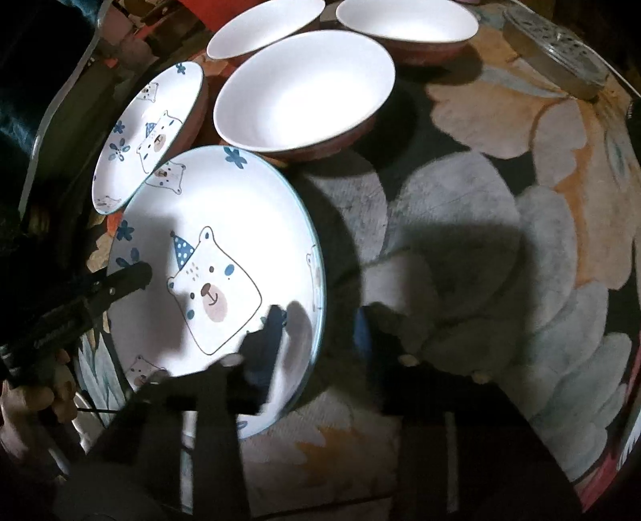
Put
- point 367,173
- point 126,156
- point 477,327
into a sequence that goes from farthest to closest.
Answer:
point 126,156 → point 367,173 → point 477,327

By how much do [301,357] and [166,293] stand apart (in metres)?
0.124

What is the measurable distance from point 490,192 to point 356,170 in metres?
0.087

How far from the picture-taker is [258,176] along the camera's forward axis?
0.426ft

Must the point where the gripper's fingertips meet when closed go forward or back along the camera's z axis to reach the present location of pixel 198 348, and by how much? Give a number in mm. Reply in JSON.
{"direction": "forward", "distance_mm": 20}

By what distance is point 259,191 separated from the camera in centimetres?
13.6

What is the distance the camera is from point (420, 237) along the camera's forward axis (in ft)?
0.425

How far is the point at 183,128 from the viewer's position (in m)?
0.151

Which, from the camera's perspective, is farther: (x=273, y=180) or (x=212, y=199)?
(x=212, y=199)

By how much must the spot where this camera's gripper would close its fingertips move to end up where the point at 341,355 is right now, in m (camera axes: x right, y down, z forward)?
(0.013, 0.021, 0.002)

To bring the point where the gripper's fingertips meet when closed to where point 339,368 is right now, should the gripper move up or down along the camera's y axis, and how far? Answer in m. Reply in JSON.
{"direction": "down", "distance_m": 0.029}

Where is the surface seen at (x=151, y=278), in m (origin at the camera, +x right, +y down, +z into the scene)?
(-0.134, 0.019, 0.167)

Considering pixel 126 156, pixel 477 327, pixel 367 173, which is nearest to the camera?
pixel 477 327

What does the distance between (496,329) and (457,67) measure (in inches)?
7.97

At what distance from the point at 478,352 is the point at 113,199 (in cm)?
35.1

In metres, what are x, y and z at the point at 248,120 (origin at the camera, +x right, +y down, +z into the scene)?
(-0.045, -0.090, 0.142)

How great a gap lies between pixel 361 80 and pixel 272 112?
0.066 m

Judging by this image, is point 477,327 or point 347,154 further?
point 347,154

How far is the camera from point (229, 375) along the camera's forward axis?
7.0 centimetres

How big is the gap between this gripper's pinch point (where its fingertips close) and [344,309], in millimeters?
17

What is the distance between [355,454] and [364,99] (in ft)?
0.718

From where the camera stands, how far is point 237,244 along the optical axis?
0.494 feet

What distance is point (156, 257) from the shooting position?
0.170 meters

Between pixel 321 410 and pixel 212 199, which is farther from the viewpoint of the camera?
pixel 212 199

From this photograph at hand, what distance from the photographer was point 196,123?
0.537 feet

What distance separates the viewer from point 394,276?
13.1 cm

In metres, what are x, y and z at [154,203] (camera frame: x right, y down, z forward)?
(-0.128, -0.041, 0.162)
